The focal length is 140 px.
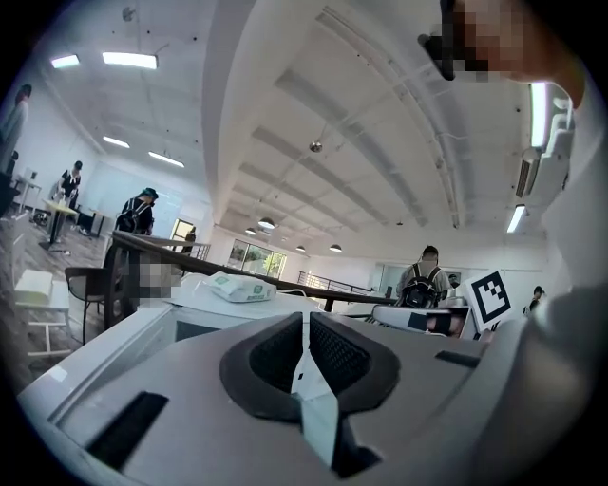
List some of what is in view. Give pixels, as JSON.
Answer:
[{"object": "microwave", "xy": [161, 328]}]

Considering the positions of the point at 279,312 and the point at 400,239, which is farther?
the point at 400,239

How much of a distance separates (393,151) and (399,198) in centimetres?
181.0

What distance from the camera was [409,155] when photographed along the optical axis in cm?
221.7

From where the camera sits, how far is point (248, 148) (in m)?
3.32

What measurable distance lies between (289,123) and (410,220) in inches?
200.03

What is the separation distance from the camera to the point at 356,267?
6.30 m

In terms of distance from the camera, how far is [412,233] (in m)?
4.61

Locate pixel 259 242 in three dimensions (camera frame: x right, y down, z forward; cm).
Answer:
(-203.8, -2.1, 632.3)

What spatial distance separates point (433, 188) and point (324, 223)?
185.67 inches

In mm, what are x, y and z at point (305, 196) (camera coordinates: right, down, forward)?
(19, -1725, 5101)

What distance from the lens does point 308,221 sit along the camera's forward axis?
21.516ft

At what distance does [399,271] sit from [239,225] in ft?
23.83

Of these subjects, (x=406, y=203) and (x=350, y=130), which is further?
(x=406, y=203)

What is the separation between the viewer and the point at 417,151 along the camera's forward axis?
205.2 centimetres

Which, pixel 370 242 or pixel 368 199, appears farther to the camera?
pixel 370 242

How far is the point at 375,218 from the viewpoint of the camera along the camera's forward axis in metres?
4.99

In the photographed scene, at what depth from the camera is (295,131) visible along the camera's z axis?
2587mm
